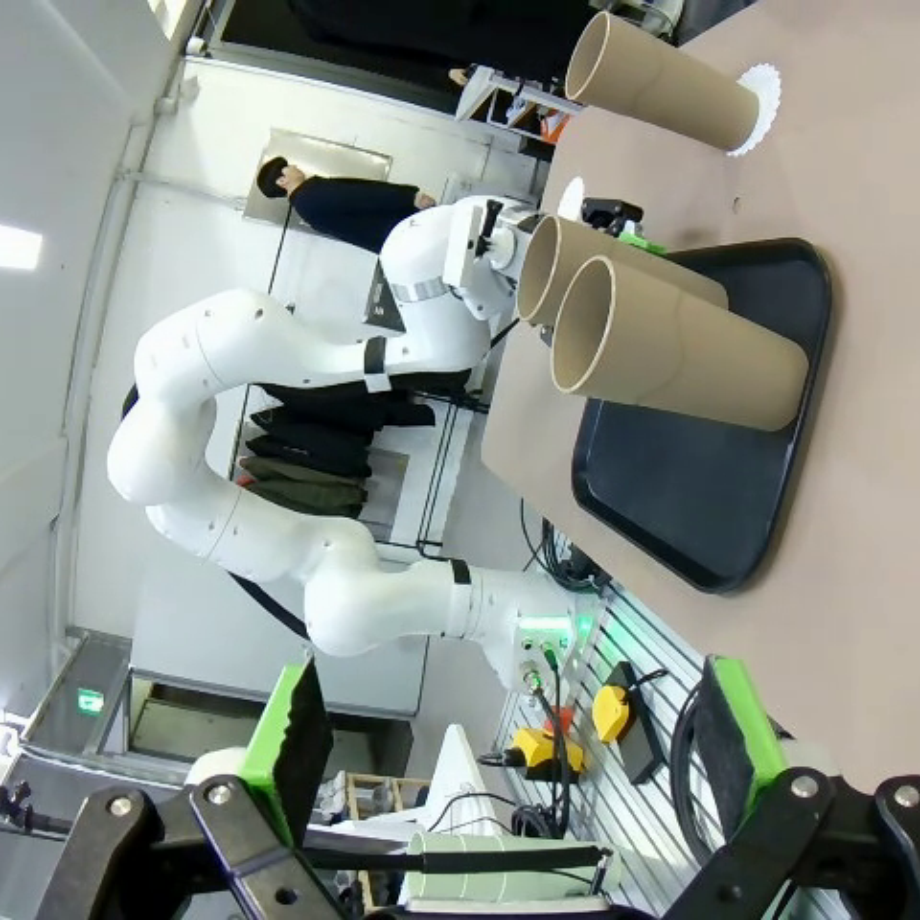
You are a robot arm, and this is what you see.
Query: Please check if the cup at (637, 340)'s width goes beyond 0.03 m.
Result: Yes
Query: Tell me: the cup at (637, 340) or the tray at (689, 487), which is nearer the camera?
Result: It looks like the cup is nearer.
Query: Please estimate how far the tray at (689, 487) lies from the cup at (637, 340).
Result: roughly 0.208 m
